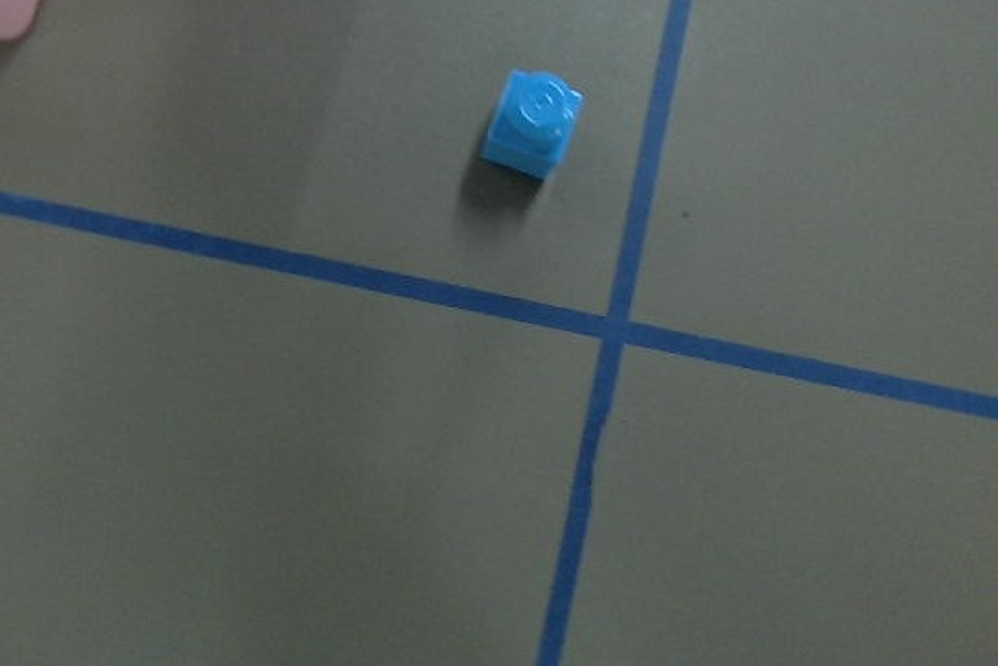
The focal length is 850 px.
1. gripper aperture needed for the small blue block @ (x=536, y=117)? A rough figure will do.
3 cm
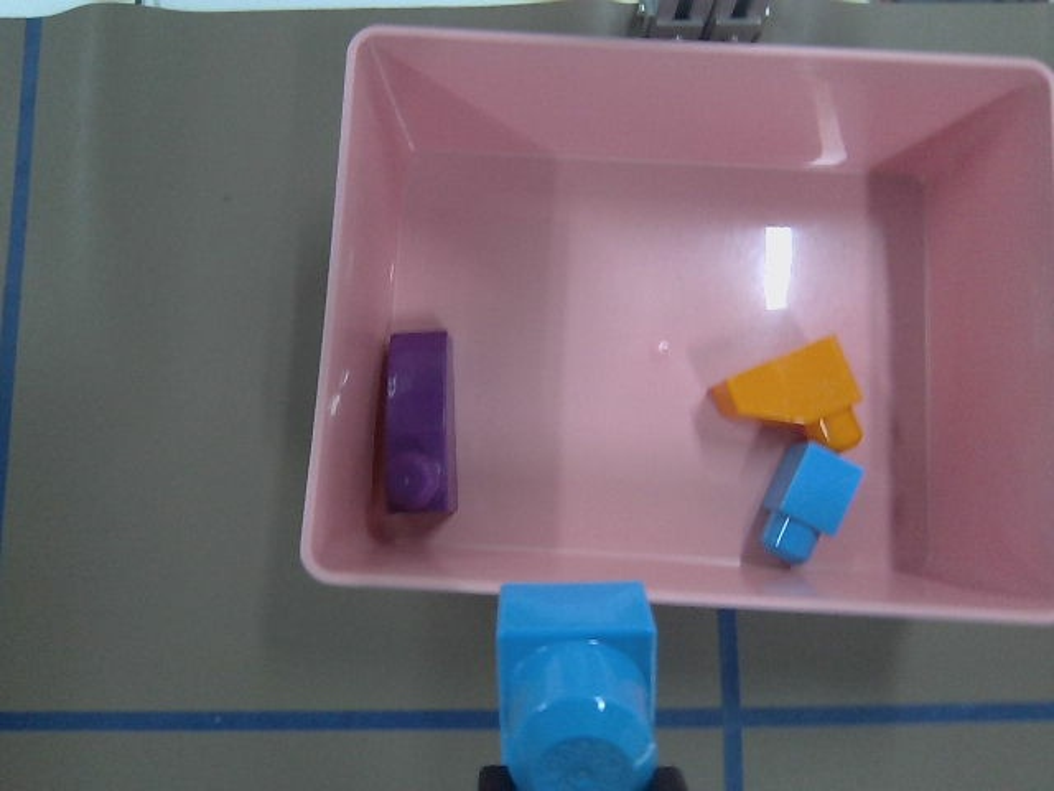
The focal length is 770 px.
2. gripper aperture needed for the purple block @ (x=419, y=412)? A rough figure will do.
3 cm
